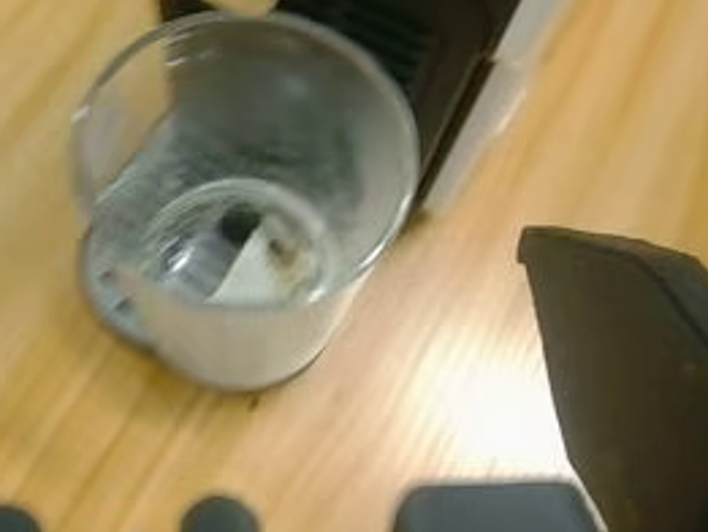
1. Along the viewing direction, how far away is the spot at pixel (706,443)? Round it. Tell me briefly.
Somewhere near 9cm.
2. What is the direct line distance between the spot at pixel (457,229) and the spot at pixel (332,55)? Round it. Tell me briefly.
Just about 11cm.
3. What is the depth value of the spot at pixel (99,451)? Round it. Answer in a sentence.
I'd say 25cm.
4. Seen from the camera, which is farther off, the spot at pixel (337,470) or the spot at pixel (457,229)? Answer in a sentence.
The spot at pixel (457,229) is further.
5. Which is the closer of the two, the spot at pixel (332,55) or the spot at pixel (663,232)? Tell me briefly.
Looks like the spot at pixel (332,55).
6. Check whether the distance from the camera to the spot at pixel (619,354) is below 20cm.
Yes
